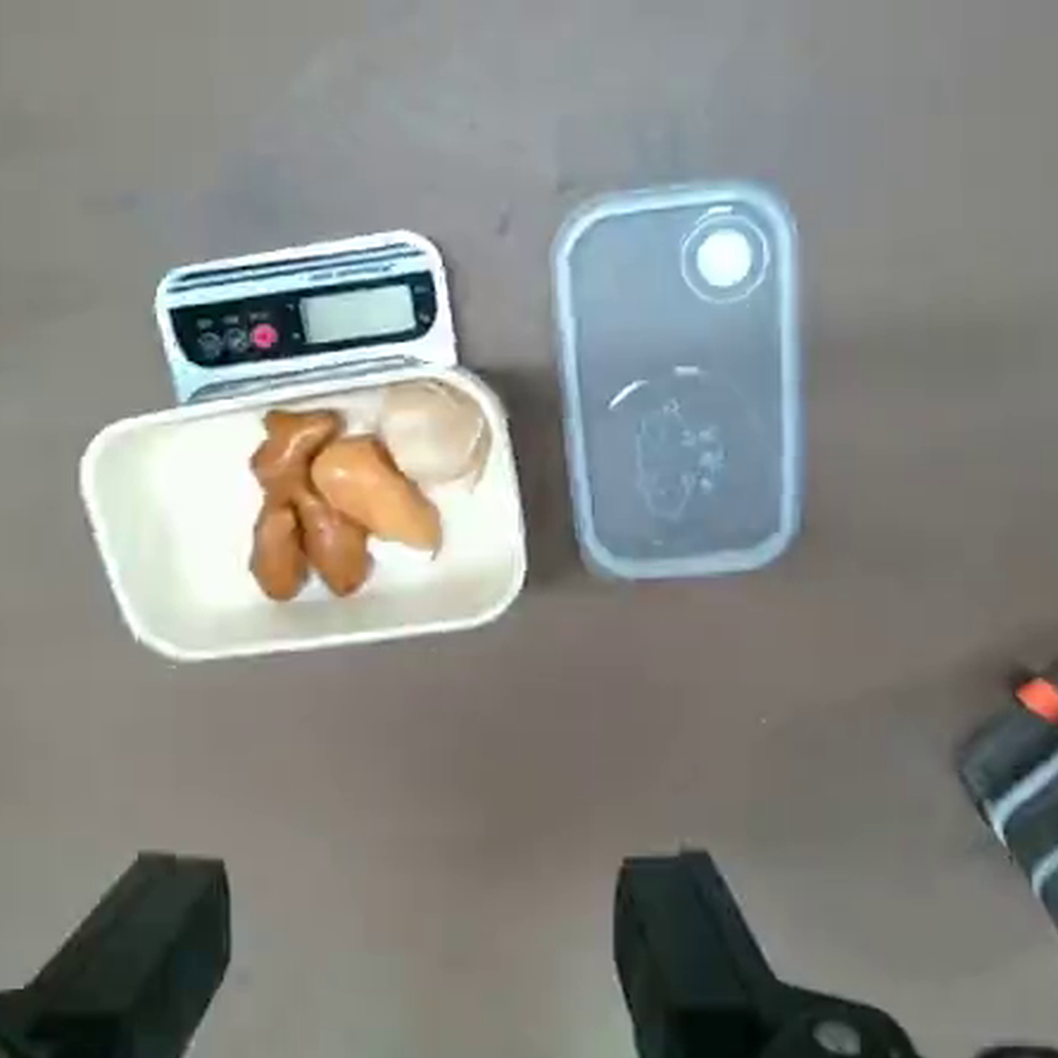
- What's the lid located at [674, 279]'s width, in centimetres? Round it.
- Roughly 12 centimetres.
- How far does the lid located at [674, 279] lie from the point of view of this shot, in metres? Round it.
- Roughly 0.44 metres.
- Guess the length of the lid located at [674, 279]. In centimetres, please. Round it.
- Roughly 19 centimetres.
